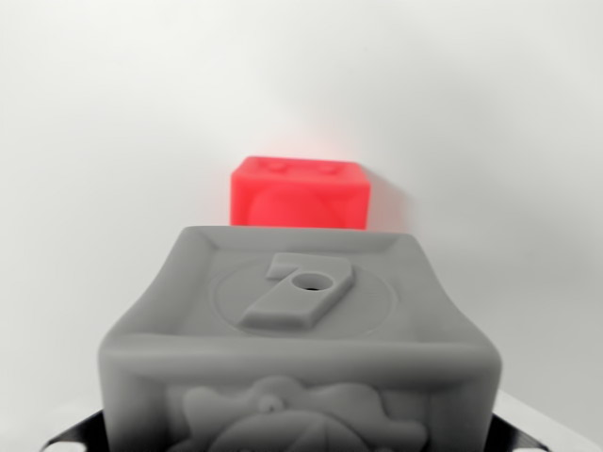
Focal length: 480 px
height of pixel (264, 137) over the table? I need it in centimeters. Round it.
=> 0cm
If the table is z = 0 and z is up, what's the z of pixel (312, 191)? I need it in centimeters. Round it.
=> 5cm
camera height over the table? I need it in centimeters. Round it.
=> 23cm
